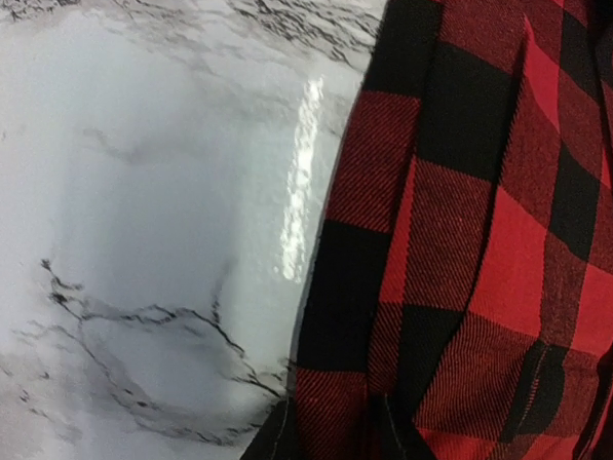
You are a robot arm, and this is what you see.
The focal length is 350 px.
From the end effector fingertips to the cloth at x=477, y=334 it is 51 millimetres.
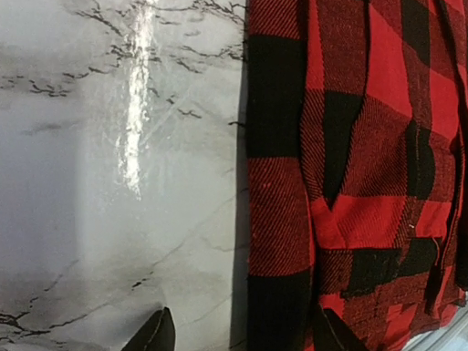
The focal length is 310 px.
From the end effector fingertips to the cloth at x=374, y=77 it is 100 millimetres.
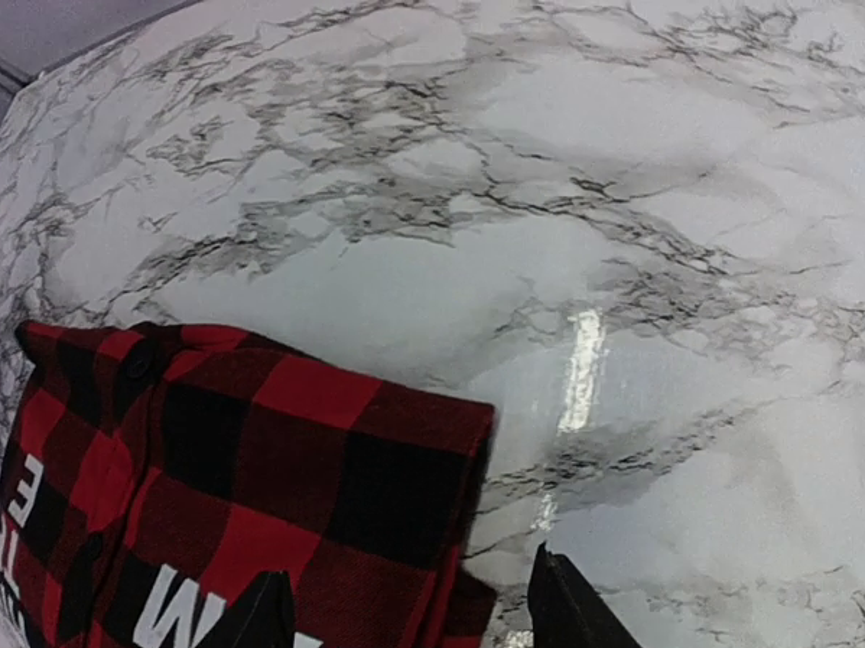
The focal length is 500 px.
From the end effector fingertips to the cloth at x=185, y=461 it is 115 millimetres.
